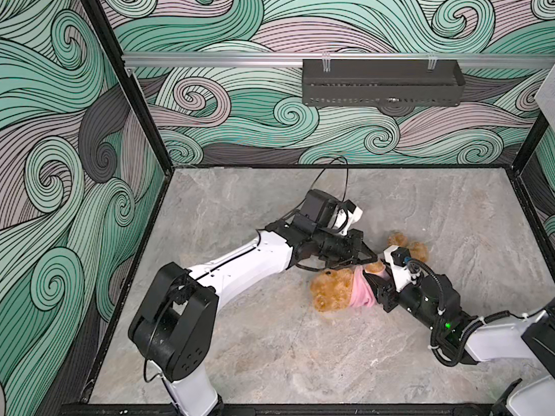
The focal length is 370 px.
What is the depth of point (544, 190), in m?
1.133
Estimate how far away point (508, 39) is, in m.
0.945
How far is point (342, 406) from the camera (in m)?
0.782
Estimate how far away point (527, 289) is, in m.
0.953
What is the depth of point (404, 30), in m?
0.929
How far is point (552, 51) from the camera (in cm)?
96.7
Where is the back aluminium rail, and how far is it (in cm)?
(130, 61), 96.3 cm
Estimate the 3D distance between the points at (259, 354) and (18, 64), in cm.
75.2
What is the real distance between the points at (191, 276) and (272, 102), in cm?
71.9
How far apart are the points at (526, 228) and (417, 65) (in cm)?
56.5
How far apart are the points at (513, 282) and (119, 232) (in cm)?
105.8
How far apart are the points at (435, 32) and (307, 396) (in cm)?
91.2
